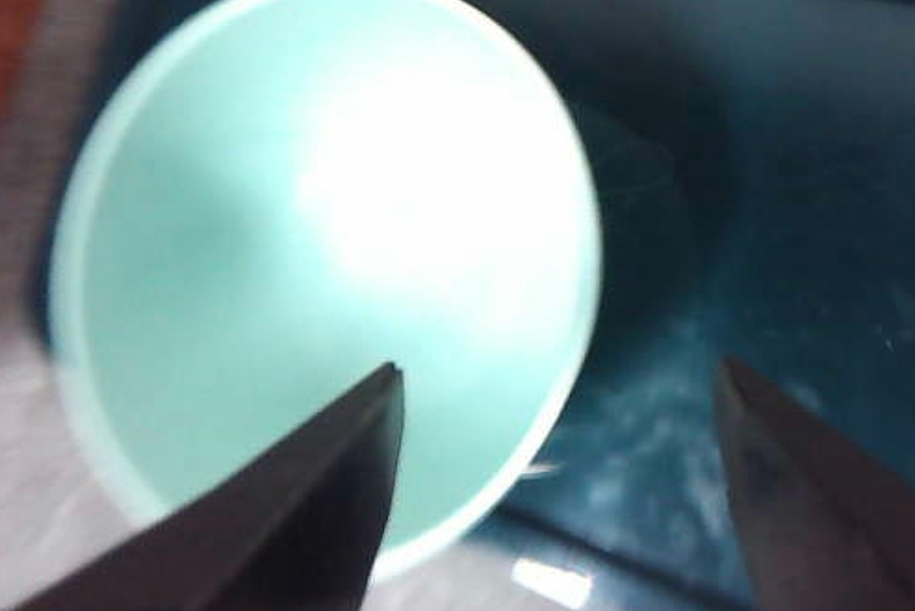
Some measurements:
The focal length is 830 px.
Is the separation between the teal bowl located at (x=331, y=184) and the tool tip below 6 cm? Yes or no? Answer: No
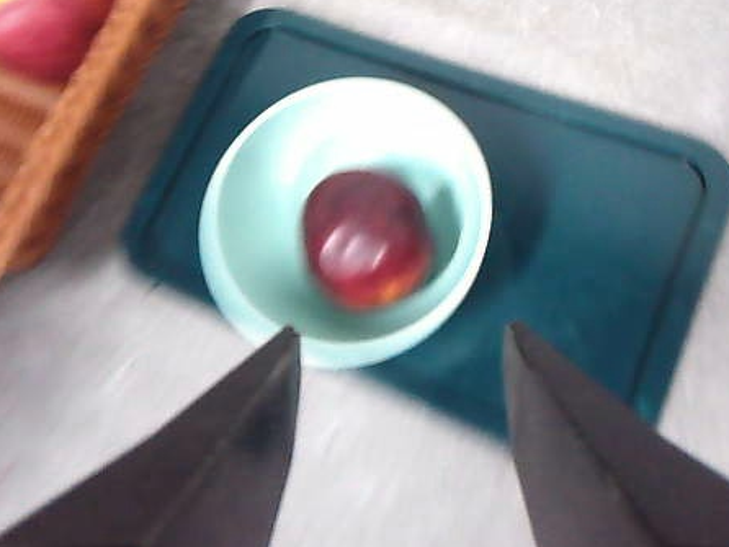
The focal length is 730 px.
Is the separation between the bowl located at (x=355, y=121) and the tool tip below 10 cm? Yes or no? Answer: No
